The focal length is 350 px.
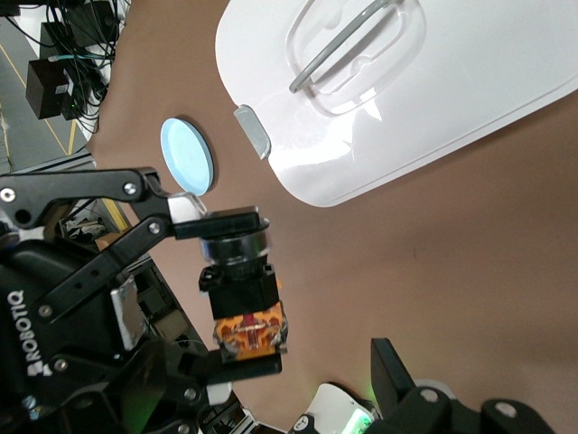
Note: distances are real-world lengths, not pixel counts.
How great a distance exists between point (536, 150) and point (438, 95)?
179 millimetres

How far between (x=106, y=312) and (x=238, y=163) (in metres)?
0.58

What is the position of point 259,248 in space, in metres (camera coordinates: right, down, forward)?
(-0.015, 0.014, 0.163)

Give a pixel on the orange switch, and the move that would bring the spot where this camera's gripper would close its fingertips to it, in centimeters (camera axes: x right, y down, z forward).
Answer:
[239, 289], offset (-1.3, -2.7, -0.1)

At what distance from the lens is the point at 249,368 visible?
172 millimetres

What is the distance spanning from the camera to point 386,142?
11.97 inches

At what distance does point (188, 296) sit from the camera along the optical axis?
1232 mm

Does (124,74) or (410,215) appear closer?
(410,215)

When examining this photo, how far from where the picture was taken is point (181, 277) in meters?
1.19

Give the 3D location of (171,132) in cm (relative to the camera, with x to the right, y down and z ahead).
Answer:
(-27.9, -20.0, 81.0)

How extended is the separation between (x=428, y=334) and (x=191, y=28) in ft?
2.22

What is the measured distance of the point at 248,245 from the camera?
16.0 cm

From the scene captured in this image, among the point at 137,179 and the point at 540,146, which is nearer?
the point at 137,179

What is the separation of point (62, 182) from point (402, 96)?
0.24 metres

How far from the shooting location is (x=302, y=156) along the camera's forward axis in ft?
1.22

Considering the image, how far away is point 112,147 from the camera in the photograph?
1.12 m

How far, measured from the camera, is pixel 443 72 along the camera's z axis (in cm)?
25.0

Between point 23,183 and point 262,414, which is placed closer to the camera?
point 23,183
